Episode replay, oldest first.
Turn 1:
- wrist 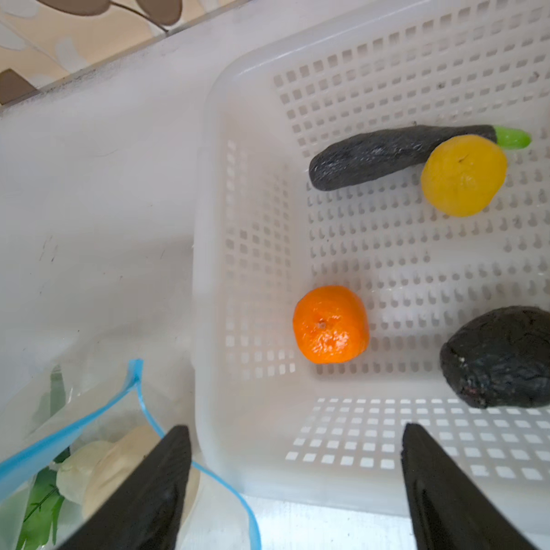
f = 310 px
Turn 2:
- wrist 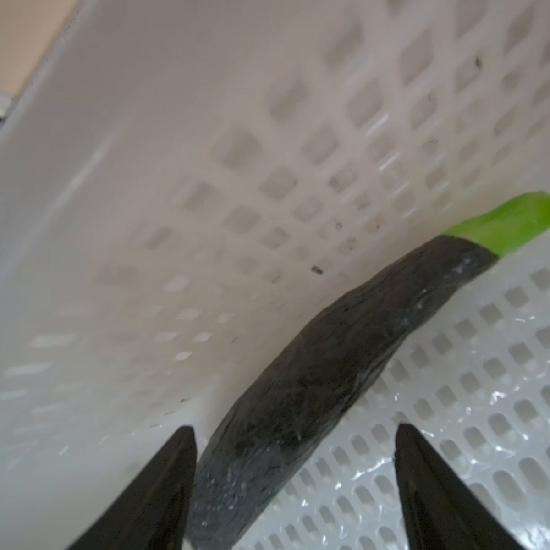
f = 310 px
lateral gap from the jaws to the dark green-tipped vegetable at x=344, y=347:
right: 1.7 centimeters
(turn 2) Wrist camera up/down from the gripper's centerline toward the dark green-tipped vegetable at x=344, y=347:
up
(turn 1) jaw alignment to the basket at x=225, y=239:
left: 4.5 centimeters, up: 0.9 centimeters
